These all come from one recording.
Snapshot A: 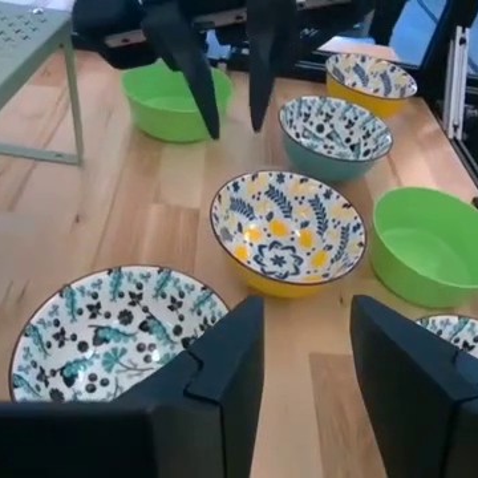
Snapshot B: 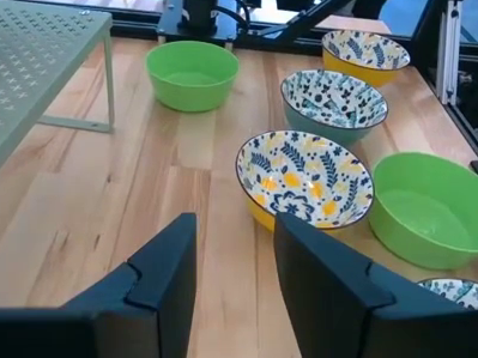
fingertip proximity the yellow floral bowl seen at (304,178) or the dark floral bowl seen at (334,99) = The yellow floral bowl.
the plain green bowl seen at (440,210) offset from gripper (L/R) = Right by 22.9 centimeters.
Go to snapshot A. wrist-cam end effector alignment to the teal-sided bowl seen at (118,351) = Left by 10.9 centimeters, then down by 10.5 centimeters.
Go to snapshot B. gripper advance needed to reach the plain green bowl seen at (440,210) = 25.5 centimeters.
